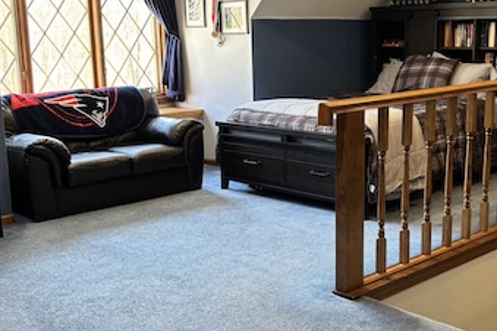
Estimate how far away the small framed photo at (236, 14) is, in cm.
621.9
